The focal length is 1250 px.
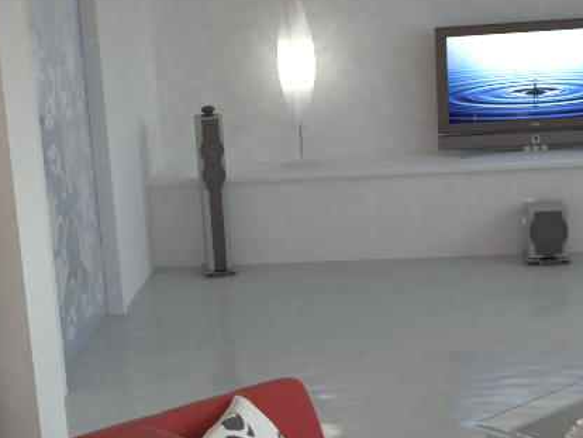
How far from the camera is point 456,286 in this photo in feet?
26.5

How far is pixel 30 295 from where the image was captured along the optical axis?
5317mm

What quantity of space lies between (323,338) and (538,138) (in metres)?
2.73

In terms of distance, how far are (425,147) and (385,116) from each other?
0.38 meters

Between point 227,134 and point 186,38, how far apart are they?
78 cm

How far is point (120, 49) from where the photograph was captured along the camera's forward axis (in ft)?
26.9

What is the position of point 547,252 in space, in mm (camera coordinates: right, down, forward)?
(1697, 227, 8445)

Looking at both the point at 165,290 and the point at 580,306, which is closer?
the point at 580,306

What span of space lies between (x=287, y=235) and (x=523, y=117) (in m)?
1.86

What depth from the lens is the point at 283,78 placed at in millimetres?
8959

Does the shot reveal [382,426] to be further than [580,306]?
No

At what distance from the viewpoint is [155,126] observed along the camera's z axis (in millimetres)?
9263

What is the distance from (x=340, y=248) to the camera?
8.91m

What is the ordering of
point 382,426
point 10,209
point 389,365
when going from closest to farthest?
1. point 10,209
2. point 382,426
3. point 389,365

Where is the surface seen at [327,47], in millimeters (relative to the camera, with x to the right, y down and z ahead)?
(259, -1259, 9216)

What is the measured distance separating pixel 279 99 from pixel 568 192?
2196 mm

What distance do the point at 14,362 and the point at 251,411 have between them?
161 cm

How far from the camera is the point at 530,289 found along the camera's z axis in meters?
7.92

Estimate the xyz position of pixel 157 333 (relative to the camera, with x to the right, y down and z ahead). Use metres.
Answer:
(-0.81, 0.68, 7.44)

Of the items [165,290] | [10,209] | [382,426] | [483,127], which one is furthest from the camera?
[483,127]

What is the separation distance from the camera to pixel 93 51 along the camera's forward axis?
756 centimetres

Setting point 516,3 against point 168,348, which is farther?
point 516,3

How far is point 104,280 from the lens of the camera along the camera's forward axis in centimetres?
787
